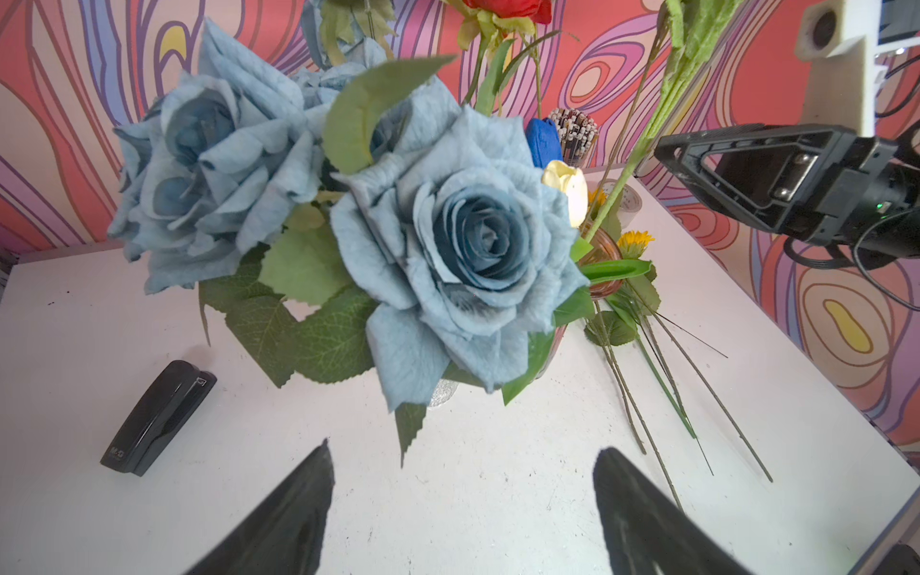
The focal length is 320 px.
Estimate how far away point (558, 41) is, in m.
0.549
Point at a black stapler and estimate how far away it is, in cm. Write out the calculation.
Position in the image: (170, 400)
Opposite edges: (137, 403), (175, 433)
Size in pixels = √((175 − 137)² + (433 − 403)²) = 48 px
Real size ≈ 4.7 cm
Depth = focal length × real size / size in pixels = 320 × 4.7 / 48 = 31.3 cm
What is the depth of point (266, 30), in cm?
38.6
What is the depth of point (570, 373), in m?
0.470
